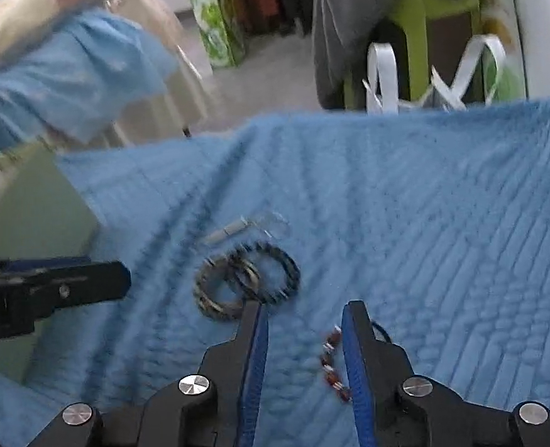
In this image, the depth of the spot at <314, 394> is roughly 20.9 cm.
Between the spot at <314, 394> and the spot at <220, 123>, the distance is 112.2 cm.
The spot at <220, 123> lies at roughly 122.8 cm from the camera.
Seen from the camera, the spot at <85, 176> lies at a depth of 42.9 cm.
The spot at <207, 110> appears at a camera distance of 102.6 cm.
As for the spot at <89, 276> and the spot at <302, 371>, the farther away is the spot at <302, 371>.
